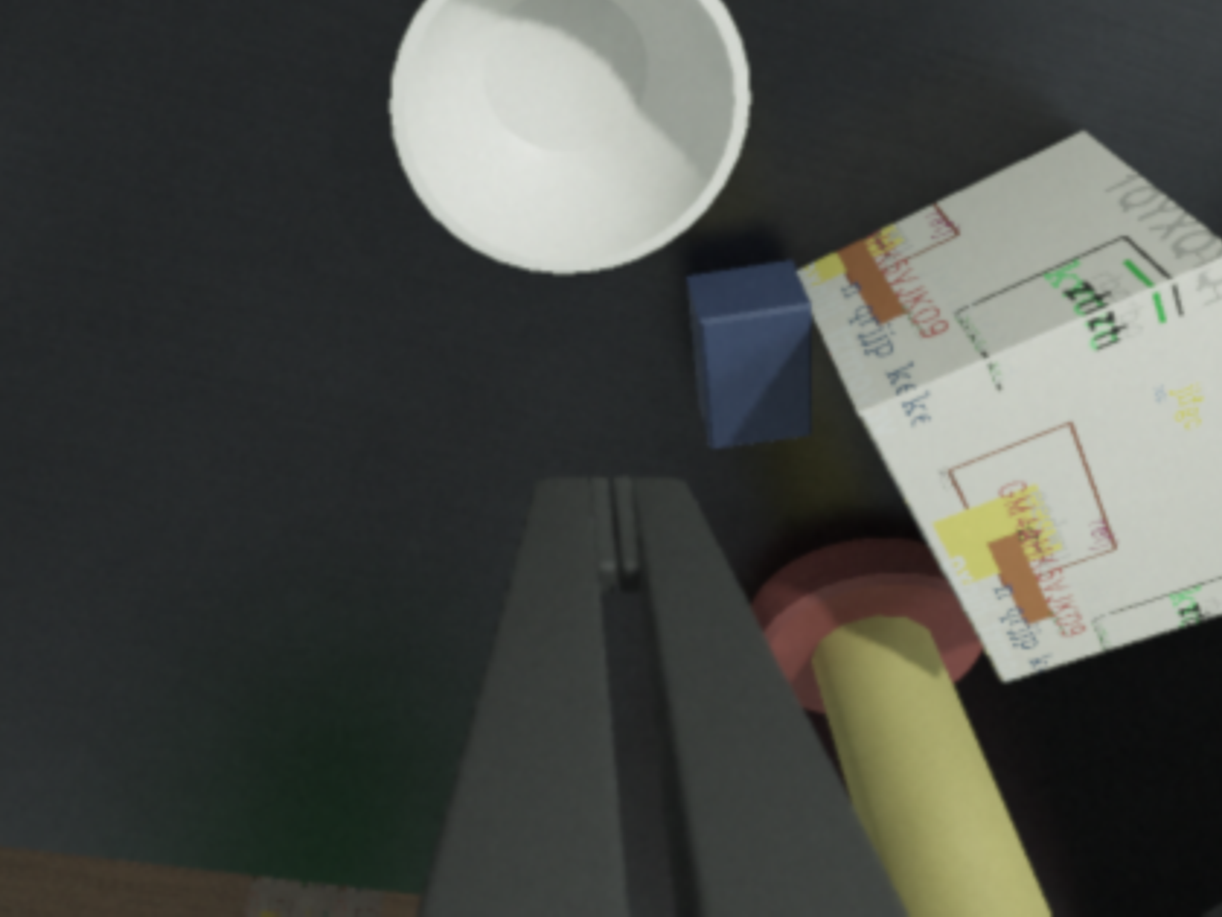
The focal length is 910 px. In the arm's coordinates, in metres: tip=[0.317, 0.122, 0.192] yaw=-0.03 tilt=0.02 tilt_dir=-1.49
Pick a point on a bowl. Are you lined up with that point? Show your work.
Bowl: pixel (568, 97)
Going straight down, the gripper lands at: (566, 82)
Offset right in the picture ≈ 0.001 m
Offset up in the picture ≈ -0.004 m
Picture right, in the arm's axes = (cos(yaw), sin(yaw)) = (cos(-0.03), sin(-0.03)) = (1.000, -0.030)
Picture up, in the arm's axes = (-sin(yaw), cos(yaw)) = (0.030, 1.000)
Move = offset right × picture right + offset up × picture up = 0.001 × (1.000, -0.030) + (-0.004) × (0.030, 1.000) = (0.001, -0.004) m
Goal = tip + move = (0.317, 0.122) + (0.001, -0.004) = (0.318, 0.118) m
Length of the move = √(0.001² + (-0.004)²) = 0.004 m
Lined up (within 0.02 m)? 0.004 < 0.02, so yes
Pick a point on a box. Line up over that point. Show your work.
Box: pixel (1063, 403)
Going straight down, the gripper lands at: (566, 82)
Offset right in the picture ≈ 0.120 m
Offset up in the picture ≈ -0.056 m
Picture right, in the arm's axes = (cos(yaw), sin(yaw)) = (cos(-0.03), sin(-0.03)) = (1.000, -0.030)
Picture up, in the arm's axes = (-sin(yaw), cos(yaw)) = (0.030, 1.000)
Move = offset right × picture right + offset up × picture up = 0.120 × (1.000, -0.030) + (-0.056) × (0.030, 1.000) = (0.118, -0.060) m
Goal = tip + move = (0.317, 0.122) + (0.118, -0.060) = (0.435, 0.062) m
Length of the move = √(0.118² + (-0.060)²) = 0.132 m
Lined up before the move (within 0.02 m)? 0.132 ≥ 0.02, so no
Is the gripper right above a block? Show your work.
Block: pixel (752, 353)
Going straight down, the gripper lands at: (566, 82)
Offset right in the picture ≈ 0.055 m
Offset up in the picture ≈ -0.071 m
Picture right, in the arm's axes = (cos(yaw), sin(yaw)) = (cos(-0.03), sin(-0.03)) = (1.000, -0.030)
Picture up, in the arm's axes = (-sin(yaw), cos(yaw)) = (0.030, 1.000)
Move = offset right × picture right + offset up × picture up = 0.055 × (1.000, -0.030) + (-0.071) × (0.030, 1.000) = (0.053, -0.073) m
Goal = tip + move = (0.317, 0.122) + (0.053, -0.073) = (0.370, 0.049) m
Length of the move = √(0.053² + (-0.073)²) = 0.090 m
Lined up (within 0.02 m)? 0.090 ≥ 0.02, so no
